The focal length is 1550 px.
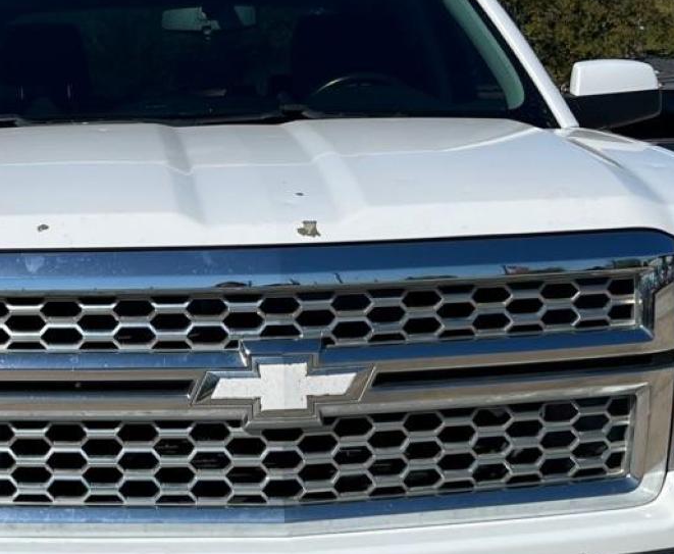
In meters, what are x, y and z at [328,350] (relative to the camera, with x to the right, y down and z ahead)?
(-0.01, 0.13, 2.66)

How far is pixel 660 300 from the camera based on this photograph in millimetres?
2830

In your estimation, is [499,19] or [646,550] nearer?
[646,550]

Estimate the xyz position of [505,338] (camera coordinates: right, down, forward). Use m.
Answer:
(0.30, 0.11, 2.74)

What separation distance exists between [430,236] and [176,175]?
0.55m

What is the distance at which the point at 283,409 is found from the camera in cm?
265

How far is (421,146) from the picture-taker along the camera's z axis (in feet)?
11.1

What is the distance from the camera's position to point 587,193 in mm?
2936

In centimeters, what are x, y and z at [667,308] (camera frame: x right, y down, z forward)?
(60, 6, 283)

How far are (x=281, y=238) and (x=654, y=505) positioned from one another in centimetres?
84

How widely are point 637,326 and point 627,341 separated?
3 cm

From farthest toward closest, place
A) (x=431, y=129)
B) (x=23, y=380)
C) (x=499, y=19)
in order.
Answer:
(x=499, y=19) > (x=431, y=129) > (x=23, y=380)

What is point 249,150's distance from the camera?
131 inches

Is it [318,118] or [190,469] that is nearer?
[190,469]

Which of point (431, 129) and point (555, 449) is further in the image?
point (431, 129)

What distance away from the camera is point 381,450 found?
2734 mm

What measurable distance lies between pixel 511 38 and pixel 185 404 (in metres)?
2.22

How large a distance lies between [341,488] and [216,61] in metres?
1.96

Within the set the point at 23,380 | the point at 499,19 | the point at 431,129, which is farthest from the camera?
the point at 499,19

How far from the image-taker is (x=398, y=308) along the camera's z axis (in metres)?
2.70

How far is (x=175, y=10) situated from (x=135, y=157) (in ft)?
4.69

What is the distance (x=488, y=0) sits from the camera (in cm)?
470

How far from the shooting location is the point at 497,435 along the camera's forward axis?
279 centimetres
